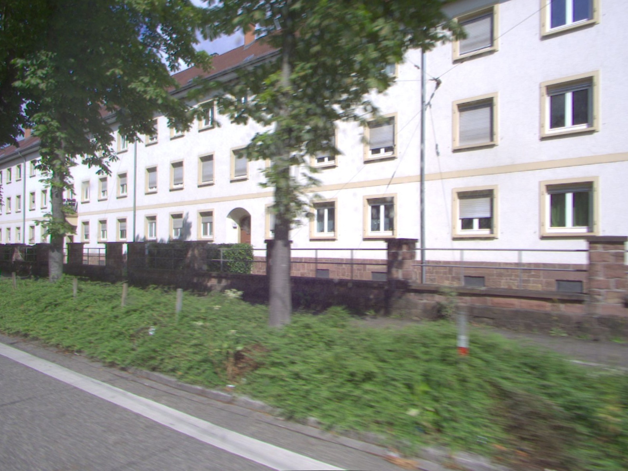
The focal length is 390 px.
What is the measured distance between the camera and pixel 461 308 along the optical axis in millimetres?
7285

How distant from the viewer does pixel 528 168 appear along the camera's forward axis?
12.1 m

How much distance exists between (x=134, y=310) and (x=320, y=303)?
14.3 feet

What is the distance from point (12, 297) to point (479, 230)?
13.2 metres

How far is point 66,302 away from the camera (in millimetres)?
7309

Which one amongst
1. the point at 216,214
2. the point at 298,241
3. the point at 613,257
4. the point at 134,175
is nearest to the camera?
the point at 613,257

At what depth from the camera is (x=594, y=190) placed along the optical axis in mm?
11166

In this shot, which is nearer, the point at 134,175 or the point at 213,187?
the point at 213,187

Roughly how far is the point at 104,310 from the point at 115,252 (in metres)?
10.4

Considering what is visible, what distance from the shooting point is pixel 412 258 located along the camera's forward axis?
818 cm

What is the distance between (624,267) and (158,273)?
12.8 meters

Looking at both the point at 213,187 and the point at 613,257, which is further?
the point at 213,187

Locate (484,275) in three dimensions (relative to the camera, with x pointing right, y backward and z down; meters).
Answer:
(5.71, -12.73, 1.28)

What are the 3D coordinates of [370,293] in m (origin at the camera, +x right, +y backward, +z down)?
(1.27, -8.57, 1.25)

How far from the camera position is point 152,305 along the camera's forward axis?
6273 millimetres

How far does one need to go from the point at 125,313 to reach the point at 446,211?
35.8 feet

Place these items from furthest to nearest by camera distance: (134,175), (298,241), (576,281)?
(134,175) → (298,241) → (576,281)

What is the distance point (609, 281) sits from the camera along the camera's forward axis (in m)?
6.00

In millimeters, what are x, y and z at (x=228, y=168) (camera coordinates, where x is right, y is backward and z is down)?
(-4534, -20628, -3386)

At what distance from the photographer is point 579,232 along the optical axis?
11.4 meters

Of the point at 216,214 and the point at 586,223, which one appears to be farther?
the point at 216,214

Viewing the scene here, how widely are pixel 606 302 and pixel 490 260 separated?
6.78m

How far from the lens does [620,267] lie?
19.5ft
